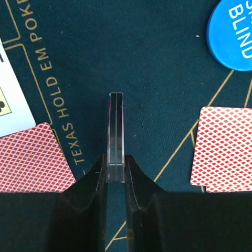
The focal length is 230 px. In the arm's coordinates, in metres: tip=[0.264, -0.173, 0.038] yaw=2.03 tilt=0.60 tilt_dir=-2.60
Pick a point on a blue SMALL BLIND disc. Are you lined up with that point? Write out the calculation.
Blue SMALL BLIND disc: pixel (251, 29)
Spot straight below the gripper: (120, 144)
Error right in the picture ≈ 0.081 m
Error up in the picture ≈ 0.080 m
Picture right, in the arm's axes = (cos(yaw), sin(yaw)) = (cos(2.03), sin(2.03)) = (-0.443, 0.896)
Picture up, in the arm's axes = (-sin(yaw), cos(yaw)) = (-0.896, -0.443)
Move = error right × picture right + error up × picture up = 0.081 × (-0.443, 0.896) + 0.080 × (-0.896, -0.443) = (-0.108, 0.037) m
Target = tip + move = (0.264, -0.173) + (-0.108, 0.037) = (0.156, -0.136) m
Length of the move = √((-0.108)² + 0.037²) = 0.114 m
Lined up (within 0.02 m)? 0.114 ≥ 0.02, so no
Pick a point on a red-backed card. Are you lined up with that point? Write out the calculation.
Red-backed card: pixel (16, 164)
Spot straight below the gripper: (120, 144)
Error right in the picture ≈ -0.084 m
Error up in the picture ≈ -0.020 m
Picture right, in the arm's axes = (cos(yaw), sin(yaw)) = (cos(2.03), sin(2.03)) = (-0.443, 0.896)
Picture up, in the arm's axes = (-sin(yaw), cos(yaw)) = (-0.896, -0.443)
Move = error right × picture right + error up × picture up = -0.084 × (-0.443, 0.896) + (-0.020) × (-0.896, -0.443) = (0.055, -0.066) m
Target = tip + move = (0.264, -0.173) + (0.055, -0.066) = (0.319, -0.239) m
Length of the move = √(0.055² + (-0.066)²) = 0.086 m
Lined up (within 0.02 m)? 0.086 ≥ 0.02, so no
